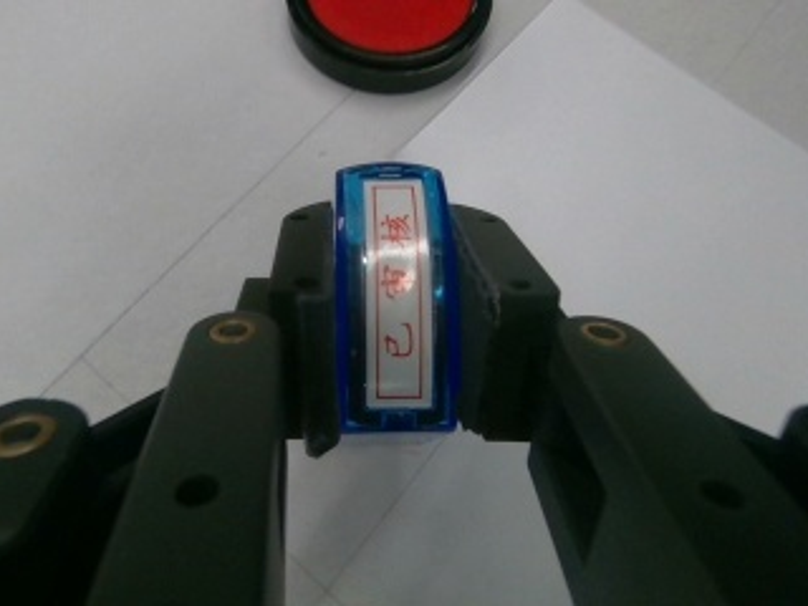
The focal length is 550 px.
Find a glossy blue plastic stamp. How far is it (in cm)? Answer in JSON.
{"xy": [397, 286], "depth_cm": 10.2}
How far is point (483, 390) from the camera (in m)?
0.09
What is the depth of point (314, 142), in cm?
17.6
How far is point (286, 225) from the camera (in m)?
0.11
